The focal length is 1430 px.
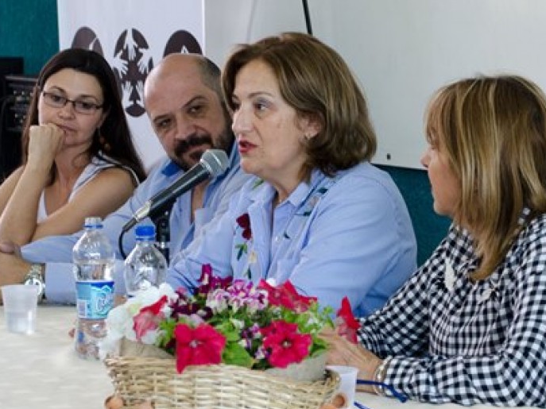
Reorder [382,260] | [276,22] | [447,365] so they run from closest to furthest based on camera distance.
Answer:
[447,365]
[382,260]
[276,22]

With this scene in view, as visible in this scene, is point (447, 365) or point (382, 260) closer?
point (447, 365)

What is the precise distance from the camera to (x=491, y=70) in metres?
3.75

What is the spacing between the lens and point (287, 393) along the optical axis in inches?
68.9

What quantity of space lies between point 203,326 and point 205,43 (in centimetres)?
299

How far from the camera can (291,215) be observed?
113 inches

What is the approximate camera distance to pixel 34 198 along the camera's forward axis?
3734mm

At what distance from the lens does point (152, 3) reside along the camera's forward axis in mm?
4707

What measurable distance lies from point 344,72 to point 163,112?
2.36 ft

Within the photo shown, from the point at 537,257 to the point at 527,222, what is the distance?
4.4 inches

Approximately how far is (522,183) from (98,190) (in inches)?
64.3

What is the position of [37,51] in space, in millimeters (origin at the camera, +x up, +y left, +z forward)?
(702, 1077, 6522)

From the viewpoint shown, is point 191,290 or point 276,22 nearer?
point 191,290

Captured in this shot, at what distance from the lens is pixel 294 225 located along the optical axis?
2862 millimetres

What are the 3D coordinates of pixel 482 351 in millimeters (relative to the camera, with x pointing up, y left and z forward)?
(-239, -339, 2318)

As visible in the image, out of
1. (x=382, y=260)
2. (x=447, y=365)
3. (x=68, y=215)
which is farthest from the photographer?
(x=68, y=215)

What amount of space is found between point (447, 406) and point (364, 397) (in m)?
0.14

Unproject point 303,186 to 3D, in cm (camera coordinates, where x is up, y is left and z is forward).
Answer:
(4, -6, 285)

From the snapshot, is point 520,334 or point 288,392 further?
point 520,334

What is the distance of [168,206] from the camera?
292cm

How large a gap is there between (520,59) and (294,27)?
3.20 ft

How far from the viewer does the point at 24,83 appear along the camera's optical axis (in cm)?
564

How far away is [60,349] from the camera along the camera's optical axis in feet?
8.33
